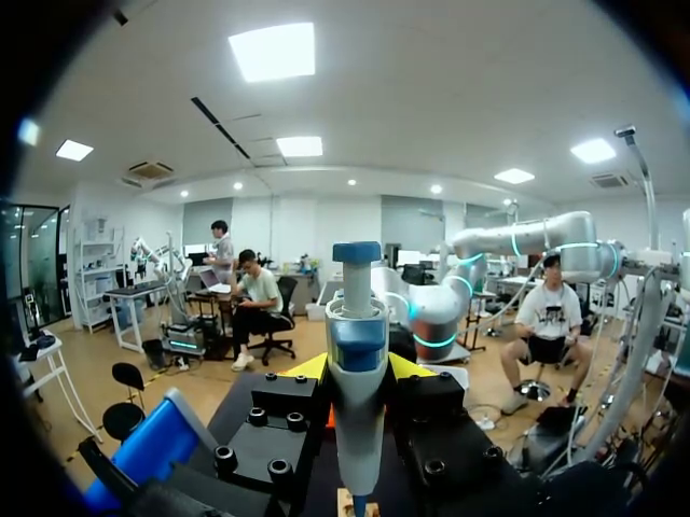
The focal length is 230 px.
1. Please tell me the depth of pixel (300, 178) as seen from the camera.
roughly 13.1 feet
2. Can you tell how far pixel (277, 335) is from the camera?
roughly 9.7 feet
3. How far is pixel (533, 207) from where the picture was taken?
roughly 15.9 feet
4. Checking: how far is pixel (343, 234) from my camera right now?
roughly 17.2 feet
5. does pixel (537, 168) sit further than 4 feet away from the lens
yes
6. Distance between pixel (300, 178) and pixel (537, 168) please
roughly 14.2 feet
